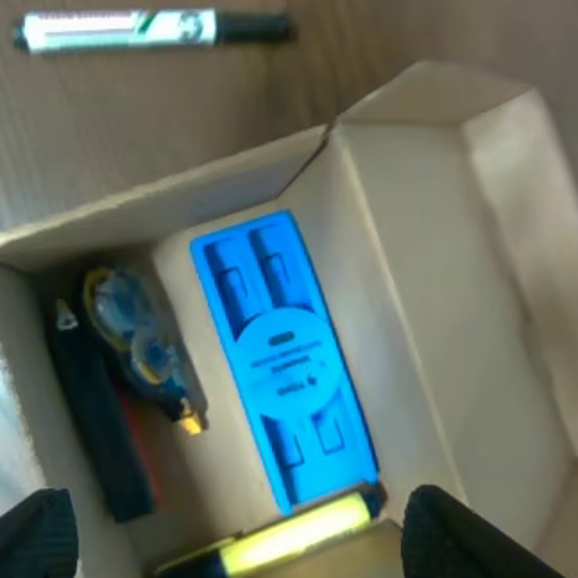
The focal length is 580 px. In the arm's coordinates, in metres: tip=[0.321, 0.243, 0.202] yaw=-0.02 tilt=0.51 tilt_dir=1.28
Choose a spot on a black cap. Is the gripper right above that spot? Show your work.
Black cap: at (240, 27)
Spot straight below the gripper: (182, 412)
Offset right in the picture: about 0.027 m
Offset up in the picture: about 0.195 m
Picture right, in the arm's axes = (cos(yaw), sin(yaw)) = (cos(-0.02), sin(-0.02)) = (1.000, -0.020)
Picture up, in the arm's axes = (-sin(yaw), cos(yaw)) = (0.020, 1.000)
Move = offset right * picture right + offset up * picture up = 0.027 * (1.000, -0.020) + 0.195 * (0.020, 1.000) = (0.031, 0.194) m
Target = tip + move = (0.321, 0.243) + (0.031, 0.194) = (0.352, 0.437) m
Distance to move = sqrt(0.031^2 + 0.194^2) = 0.196 m
Lined up (within 0.02 m)? 0.196 >= 0.02, so no
